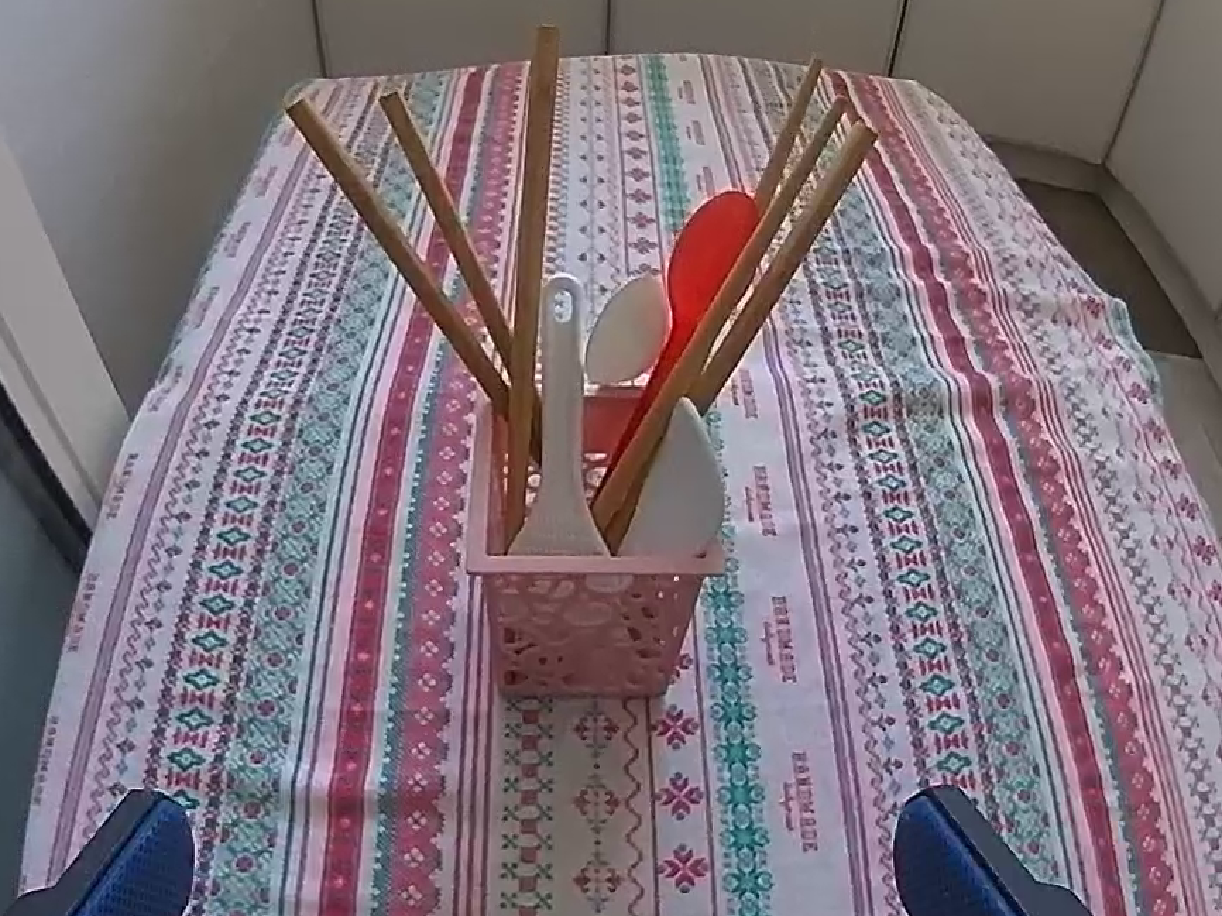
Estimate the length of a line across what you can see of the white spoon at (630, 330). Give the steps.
Real size ≈ 4.0 cm
Opposite edges: (601, 386), (659, 278)
Size in the image = √((659 − 601)² + (386 − 278)²) = 123 px
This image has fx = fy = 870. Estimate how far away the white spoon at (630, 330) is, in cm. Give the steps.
Depth = focal length × real size / size in the image = 870 × 4.0 / 123 = 28.3 cm
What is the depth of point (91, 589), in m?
0.362
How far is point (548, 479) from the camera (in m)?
0.294
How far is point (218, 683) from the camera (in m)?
0.340
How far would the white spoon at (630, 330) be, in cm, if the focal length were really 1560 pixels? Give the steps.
Depth = focal length × real size / size in the image = 1560 × 4.0 / 123 = 50.7 cm
